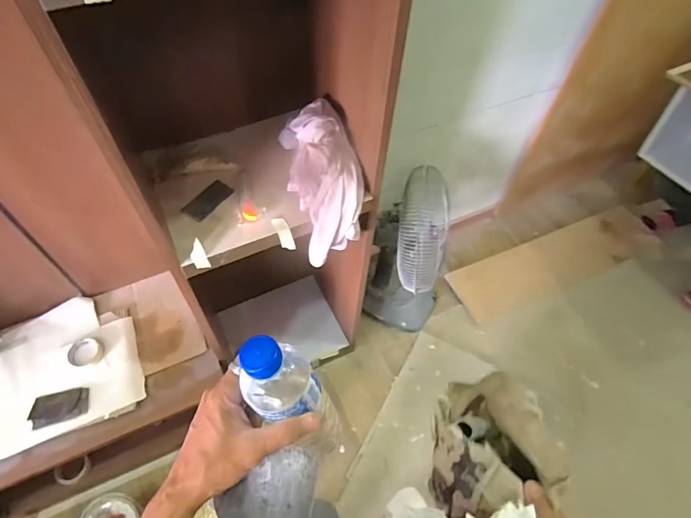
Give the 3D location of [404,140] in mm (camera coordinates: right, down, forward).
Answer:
(206, -422, 1491)

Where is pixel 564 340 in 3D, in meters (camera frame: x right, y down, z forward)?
(0.774, 0.288, 1.526)

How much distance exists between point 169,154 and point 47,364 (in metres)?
0.661

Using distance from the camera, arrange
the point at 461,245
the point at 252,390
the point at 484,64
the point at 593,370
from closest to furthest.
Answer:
the point at 252,390
the point at 484,64
the point at 593,370
the point at 461,245

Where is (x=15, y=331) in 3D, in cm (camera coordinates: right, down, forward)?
(-87.9, 19.2, 103.5)

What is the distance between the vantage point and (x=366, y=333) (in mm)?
1609

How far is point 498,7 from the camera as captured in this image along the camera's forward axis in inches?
48.65

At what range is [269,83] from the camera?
97.6 cm

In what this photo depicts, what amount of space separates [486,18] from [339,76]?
742 mm

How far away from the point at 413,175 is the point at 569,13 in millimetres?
635

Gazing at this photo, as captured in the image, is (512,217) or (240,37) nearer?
(240,37)

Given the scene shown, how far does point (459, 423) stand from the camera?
485 mm

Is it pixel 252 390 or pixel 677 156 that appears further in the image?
pixel 677 156

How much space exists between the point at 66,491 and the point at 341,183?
1193 millimetres

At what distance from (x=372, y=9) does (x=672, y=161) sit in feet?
4.920

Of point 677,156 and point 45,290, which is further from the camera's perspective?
point 677,156

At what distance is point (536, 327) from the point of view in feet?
5.113

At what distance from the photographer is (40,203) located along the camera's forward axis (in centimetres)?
87.1

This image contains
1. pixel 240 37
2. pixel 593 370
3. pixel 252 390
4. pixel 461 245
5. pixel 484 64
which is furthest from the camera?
pixel 461 245

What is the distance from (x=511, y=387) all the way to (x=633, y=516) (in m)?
0.478

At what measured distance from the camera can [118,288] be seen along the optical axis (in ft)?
3.775

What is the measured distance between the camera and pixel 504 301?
5.478ft

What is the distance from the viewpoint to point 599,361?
1521 millimetres
